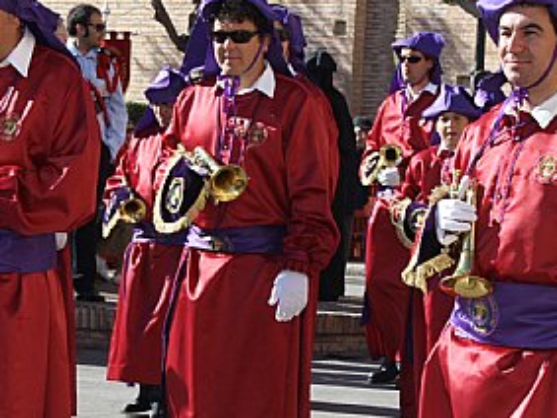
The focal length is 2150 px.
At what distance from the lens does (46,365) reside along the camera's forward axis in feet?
23.4

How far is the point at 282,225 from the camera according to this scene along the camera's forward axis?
8735 mm

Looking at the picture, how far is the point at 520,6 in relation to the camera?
6551 millimetres

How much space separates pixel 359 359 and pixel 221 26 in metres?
7.63

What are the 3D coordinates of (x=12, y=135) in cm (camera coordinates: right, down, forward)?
(-87, -24, 705)

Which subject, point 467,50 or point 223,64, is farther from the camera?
point 467,50

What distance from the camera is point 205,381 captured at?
8.69m

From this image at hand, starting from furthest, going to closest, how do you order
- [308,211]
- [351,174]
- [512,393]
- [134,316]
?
[351,174] > [134,316] > [308,211] > [512,393]

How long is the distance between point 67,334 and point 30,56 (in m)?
0.95

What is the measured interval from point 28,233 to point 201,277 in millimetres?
1837

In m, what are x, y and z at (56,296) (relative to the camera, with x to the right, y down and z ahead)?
(-0.75, 0.30, 7.24)

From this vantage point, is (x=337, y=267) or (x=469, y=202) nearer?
(x=469, y=202)

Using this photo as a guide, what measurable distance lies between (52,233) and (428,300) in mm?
4228

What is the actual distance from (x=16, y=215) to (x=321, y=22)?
23647 mm

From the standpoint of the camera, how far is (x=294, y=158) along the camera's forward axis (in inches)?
340

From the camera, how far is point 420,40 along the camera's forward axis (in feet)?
44.5

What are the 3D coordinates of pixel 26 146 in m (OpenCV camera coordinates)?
(-0.83, -0.20, 7.06)

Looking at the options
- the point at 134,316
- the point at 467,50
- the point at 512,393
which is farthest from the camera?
the point at 467,50

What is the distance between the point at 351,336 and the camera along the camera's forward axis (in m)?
16.4

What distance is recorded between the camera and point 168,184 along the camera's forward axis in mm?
8723

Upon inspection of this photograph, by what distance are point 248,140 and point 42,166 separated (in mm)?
1728

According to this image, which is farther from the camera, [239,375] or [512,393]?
[239,375]

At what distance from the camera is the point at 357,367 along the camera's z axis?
15522mm
